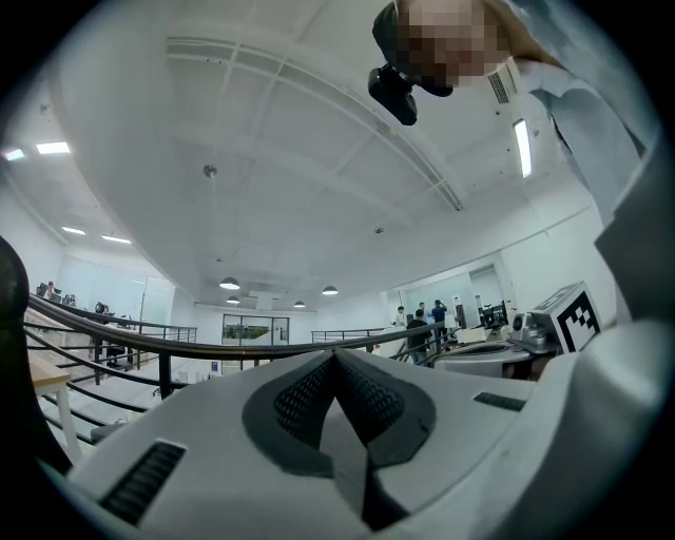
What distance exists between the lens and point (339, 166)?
8.020 ft

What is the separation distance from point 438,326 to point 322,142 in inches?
125.63

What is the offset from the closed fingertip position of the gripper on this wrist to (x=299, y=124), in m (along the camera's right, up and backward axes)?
(-0.577, 2.087, -1.615)

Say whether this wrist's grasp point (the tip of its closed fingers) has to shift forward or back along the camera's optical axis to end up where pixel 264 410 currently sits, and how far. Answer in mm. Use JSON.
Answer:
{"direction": "back", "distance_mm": 70}

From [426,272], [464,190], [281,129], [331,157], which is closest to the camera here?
[281,129]

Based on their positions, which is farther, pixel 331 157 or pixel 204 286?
pixel 204 286

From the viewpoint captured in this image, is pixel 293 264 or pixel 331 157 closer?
pixel 331 157

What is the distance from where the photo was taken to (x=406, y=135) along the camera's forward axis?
5.626ft

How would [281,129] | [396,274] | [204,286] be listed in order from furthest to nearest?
[204,286]
[396,274]
[281,129]

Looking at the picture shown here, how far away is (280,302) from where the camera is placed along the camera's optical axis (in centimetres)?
670.7

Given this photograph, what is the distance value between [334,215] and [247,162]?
6.978ft

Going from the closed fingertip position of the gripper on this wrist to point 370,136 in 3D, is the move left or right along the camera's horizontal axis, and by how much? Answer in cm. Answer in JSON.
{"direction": "right", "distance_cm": 45.5}

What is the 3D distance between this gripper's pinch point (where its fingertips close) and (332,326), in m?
6.33

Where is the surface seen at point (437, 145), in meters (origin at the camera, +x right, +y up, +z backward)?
(1.553, 2.006, -1.911)

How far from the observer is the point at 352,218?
378.3 centimetres

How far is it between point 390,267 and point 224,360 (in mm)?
4676

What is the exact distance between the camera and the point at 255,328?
19.139ft

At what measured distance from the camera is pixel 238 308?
585.1 cm

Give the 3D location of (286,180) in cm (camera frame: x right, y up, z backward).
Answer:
(-98.2, 164.8, -261.9)

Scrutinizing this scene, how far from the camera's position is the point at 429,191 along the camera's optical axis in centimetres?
280.0

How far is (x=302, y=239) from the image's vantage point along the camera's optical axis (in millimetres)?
4379

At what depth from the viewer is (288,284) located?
6957 millimetres

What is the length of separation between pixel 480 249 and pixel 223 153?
546.1 cm

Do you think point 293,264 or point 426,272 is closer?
point 426,272

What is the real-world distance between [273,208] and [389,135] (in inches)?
103.39

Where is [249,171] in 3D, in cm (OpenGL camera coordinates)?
(-156.8, 172.2, -228.3)

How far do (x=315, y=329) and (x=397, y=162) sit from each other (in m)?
6.21
